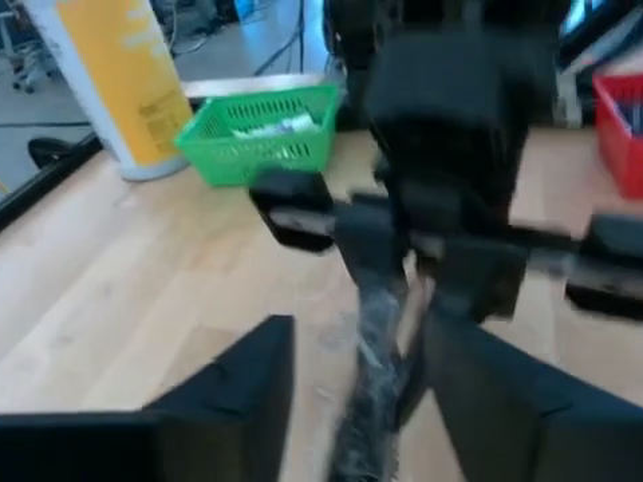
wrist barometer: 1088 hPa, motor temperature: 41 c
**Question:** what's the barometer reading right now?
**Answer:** 1088 hPa

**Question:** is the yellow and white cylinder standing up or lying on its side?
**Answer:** standing upright

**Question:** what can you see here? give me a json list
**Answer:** ["green plastic basket", "yellow and white cylinder", "red container", "black robotic gripper", "wooden table", "cables"]

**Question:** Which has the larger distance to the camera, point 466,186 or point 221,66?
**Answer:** point 221,66

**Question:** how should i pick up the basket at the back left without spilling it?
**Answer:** grip it by the rim and keep it level

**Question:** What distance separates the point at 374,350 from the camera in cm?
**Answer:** 15.0

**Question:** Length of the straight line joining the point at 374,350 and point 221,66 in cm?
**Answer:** 396.7

